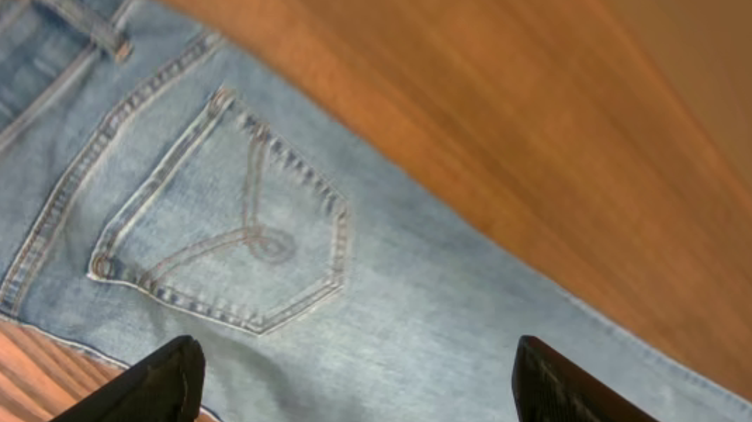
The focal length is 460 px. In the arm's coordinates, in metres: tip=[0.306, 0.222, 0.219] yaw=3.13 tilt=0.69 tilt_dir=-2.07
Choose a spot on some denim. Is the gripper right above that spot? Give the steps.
Denim: pixel (152, 204)
Going straight down, the gripper lands at: (234, 288)
Offset right in the picture ≈ -0.055 m
Offset up in the picture ≈ 0.053 m
Picture right, in the arm's axes = (cos(yaw), sin(yaw)) = (cos(3.13), sin(3.13)) = (-1.000, 0.012)
Picture up, in the arm's axes = (-sin(yaw), cos(yaw)) = (-0.012, -1.000)
Move = offset right × picture right + offset up × picture up = -0.055 × (-1.000, 0.012) + 0.053 × (-0.012, -1.000) = (0.054, -0.054) m
Target = tip + move = (0.306, 0.222) + (0.054, -0.054) = (0.360, 0.168) m
Distance to move = √(0.054² + (-0.054)²) = 0.076 m
Lined up (within 0.02 m)? 0.076 ≥ 0.02, so no
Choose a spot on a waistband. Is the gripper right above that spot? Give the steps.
Waistband: pixel (61, 28)
Going straight down, the gripper lands at: (234, 288)
Offset right in the picture ≈ -0.116 m
Offset up in the picture ≈ 0.163 m
Picture right, in the arm's axes = (cos(yaw), sin(yaw)) = (cos(3.13), sin(3.13)) = (-1.000, 0.012)
Picture up, in the arm's axes = (-sin(yaw), cos(yaw)) = (-0.012, -1.000)
Move = offset right × picture right + offset up × picture up = -0.116 × (-1.000, 0.012) + 0.163 × (-0.012, -1.000) = (0.114, -0.164) m
Target = tip + move = (0.306, 0.222) + (0.114, -0.164) = (0.420, 0.058) m
Distance to move = √(0.114² + (-0.164)²) = 0.200 m
Lined up (within 0.02 m)? 0.200 ≥ 0.02, so no
